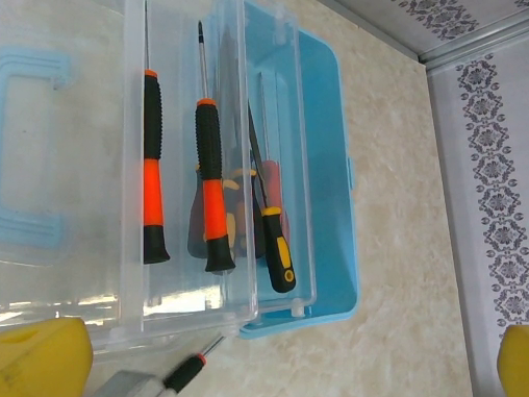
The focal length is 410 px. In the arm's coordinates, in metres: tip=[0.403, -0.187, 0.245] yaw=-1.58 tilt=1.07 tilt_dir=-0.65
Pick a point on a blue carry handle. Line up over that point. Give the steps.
Blue carry handle: at (28, 59)
Where the gripper would land: (96, 334)
Error right in the image ≈ -0.025 m
Error up in the image ≈ 0.173 m
Image right, in the arm's axes = (cos(yaw), sin(yaw)) = (cos(-1.58), sin(-1.58)) = (-0.009, -1.000)
Image up, in the arm's axes = (-sin(yaw), cos(yaw)) = (1.000, -0.009)
Move = error right × image right + error up × image up = -0.025 × (-0.009, -1.000) + 0.173 × (1.000, -0.009) = (0.173, 0.023) m
Target = tip + move = (0.403, -0.187) + (0.173, 0.023) = (0.576, -0.164) m
Length of the move = √(0.173² + 0.023²) = 0.175 m
Lined up to begin with (within 0.02 m)? 0.175 ≥ 0.02, so no
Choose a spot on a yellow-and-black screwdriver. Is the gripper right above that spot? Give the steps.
Yellow-and-black screwdriver: at (278, 252)
Where the gripper would land: (96, 334)
Error right in the image ≈ 0.131 m
Error up in the image ≈ 0.055 m
Image right, in the arm's axes = (cos(yaw), sin(yaw)) = (cos(-1.58), sin(-1.58)) = (-0.009, -1.000)
Image up, in the arm's axes = (-sin(yaw), cos(yaw)) = (1.000, -0.009)
Move = error right × image right + error up × image up = 0.131 × (-0.009, -1.000) + 0.055 × (1.000, -0.009) = (0.054, -0.131) m
Target = tip + move = (0.403, -0.187) + (0.054, -0.131) = (0.457, -0.318) m
Length of the move = √(0.054² + (-0.131)²) = 0.142 m
Lined up (within 0.02 m)? 0.142 ≥ 0.02, so no
